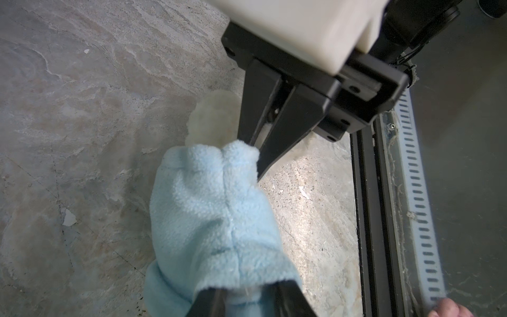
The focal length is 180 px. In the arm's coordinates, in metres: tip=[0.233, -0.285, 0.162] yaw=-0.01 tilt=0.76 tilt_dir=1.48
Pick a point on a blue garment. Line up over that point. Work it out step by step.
Blue garment: at (217, 241)
Spot straight below the gripper: (248, 266)
Gap right in the image ≈ -0.015 m
Gap up in the image ≈ 0.014 m
Image right, in the arm's axes = (cos(yaw), sin(yaw)) = (cos(-0.01), sin(-0.01)) = (1.000, -0.010)
Image up, in the arm's axes = (-sin(yaw), cos(yaw)) = (0.010, 1.000)
Move = gap right · image right + gap up · image up = -0.015 · (1.000, -0.010) + 0.014 · (0.010, 1.000) = (-0.015, 0.014) m
Goal = tip + move = (0.233, -0.285) + (-0.015, 0.014) = (0.218, -0.271) m
Length of the move = √((-0.015)² + 0.014²) = 0.021 m
Lined up before the move (within 0.02 m)? 0.021 ≥ 0.02, so no
